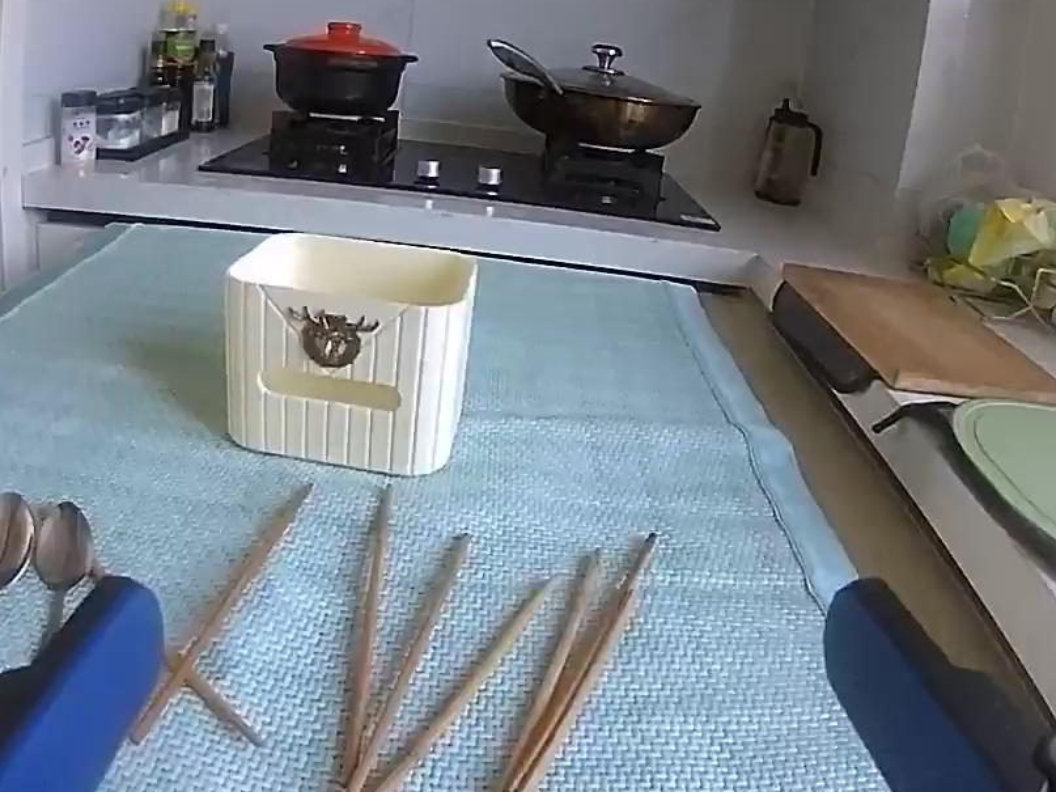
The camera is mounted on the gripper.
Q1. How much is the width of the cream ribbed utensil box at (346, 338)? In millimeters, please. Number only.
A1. 164

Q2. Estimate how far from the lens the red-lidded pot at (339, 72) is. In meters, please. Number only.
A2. 1.193

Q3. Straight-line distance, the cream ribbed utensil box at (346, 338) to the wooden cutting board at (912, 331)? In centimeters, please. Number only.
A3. 55.5

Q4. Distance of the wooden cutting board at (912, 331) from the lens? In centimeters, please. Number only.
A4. 72.4

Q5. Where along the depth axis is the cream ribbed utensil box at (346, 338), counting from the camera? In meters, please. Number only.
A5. 0.513

